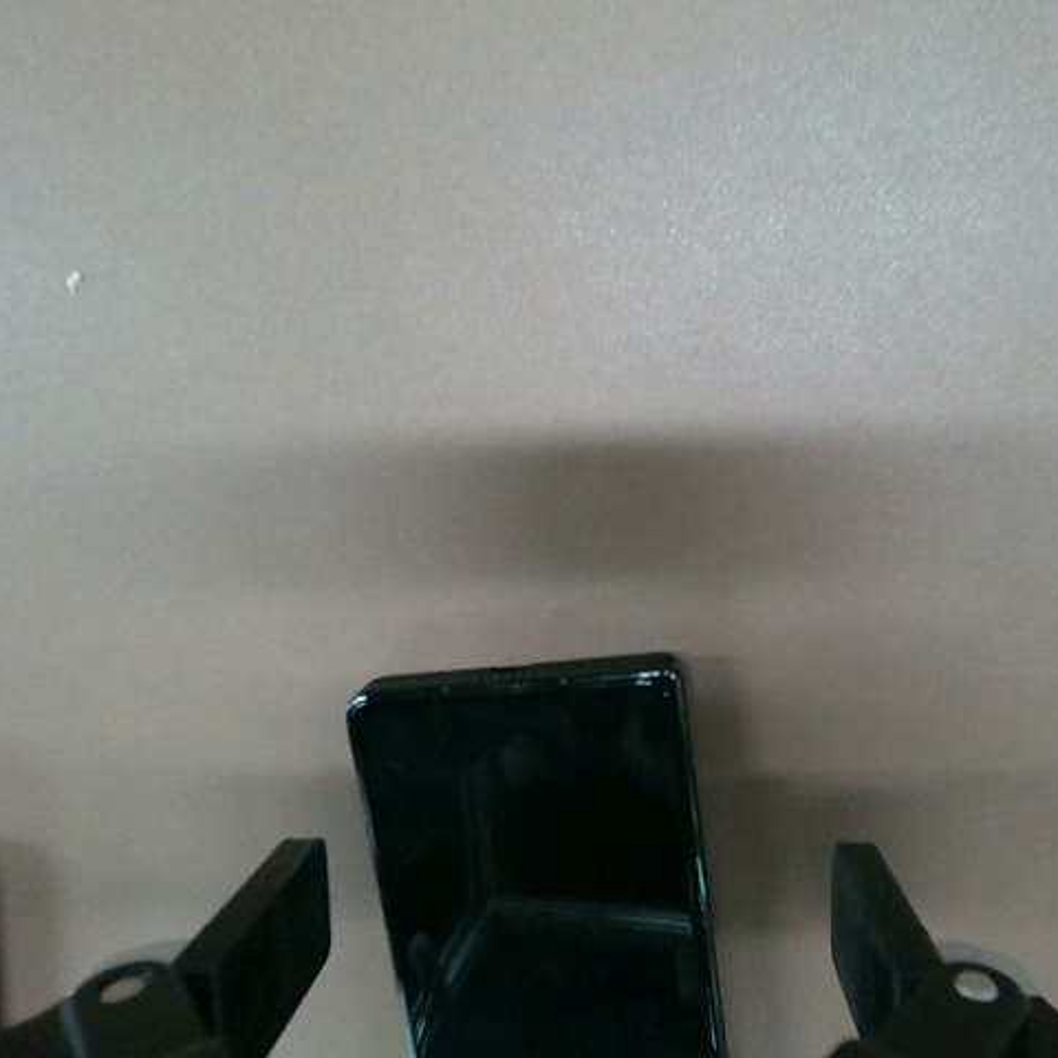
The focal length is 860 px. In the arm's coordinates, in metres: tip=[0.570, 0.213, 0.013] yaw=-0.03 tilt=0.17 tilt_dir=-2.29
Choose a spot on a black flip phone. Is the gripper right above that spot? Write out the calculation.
Black flip phone: at (527, 792)
Where the gripper would land: (589, 835)
Gap right in the picture ≈ -0.012 m
Gap up in the picture ≈ 0.010 m
Picture right, in the arm's axes = (cos(yaw), sin(yaw)) = (cos(-0.03), sin(-0.03)) = (1.000, -0.030)
Picture up, in the arm's axes = (-sin(yaw), cos(yaw)) = (0.030, 1.000)
Move = gap right × picture right + gap up × picture up = -0.012 × (1.000, -0.030) + 0.010 × (0.030, 1.000) = (-0.012, 0.010) m
New position = tip + move = (0.570, 0.213) + (-0.012, 0.010) = (0.558, 0.223) m
Distance to move = √((-0.012)² + 0.010²) = 0.016 m
Lined up (within 0.02 m)? 0.016 < 0.02, so yes
